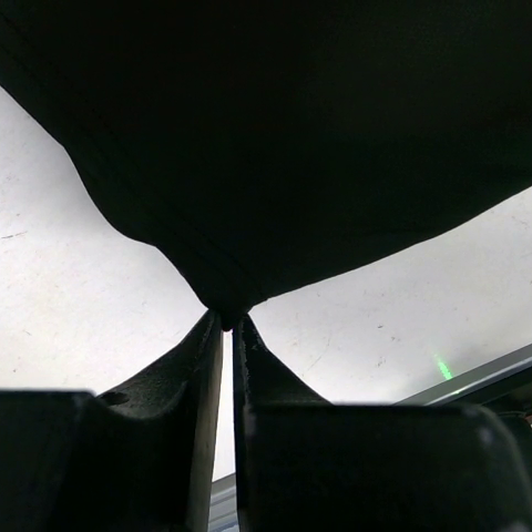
How far is the dark fabric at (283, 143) beyond where the jaws currently end, along the gripper axis? 5.1cm.
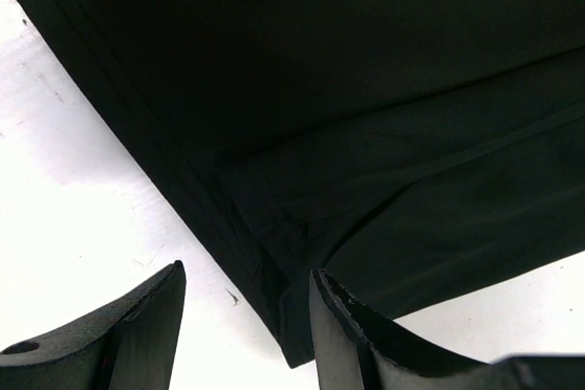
How far is the dark fabric at (388, 130) beyond where the jaws currently end, along the gripper axis? 6.3cm.
